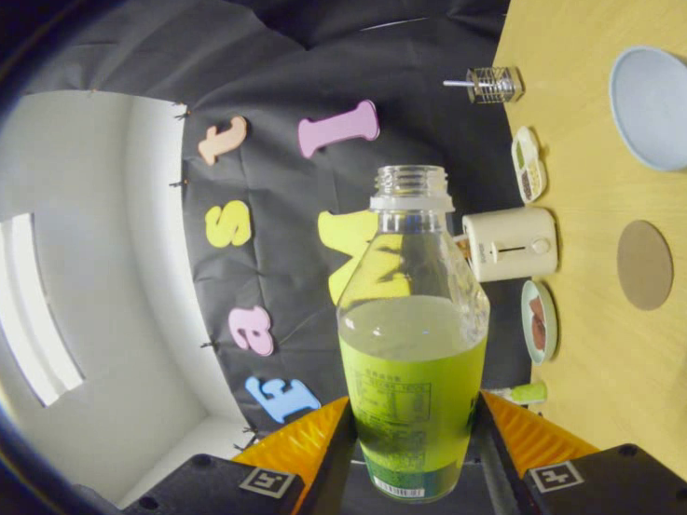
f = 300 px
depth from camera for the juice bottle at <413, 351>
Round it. about 4 in
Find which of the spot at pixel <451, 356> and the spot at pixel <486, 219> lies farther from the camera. the spot at pixel <486, 219>
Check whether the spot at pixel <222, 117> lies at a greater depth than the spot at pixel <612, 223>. yes
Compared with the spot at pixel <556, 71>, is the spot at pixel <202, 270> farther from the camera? yes
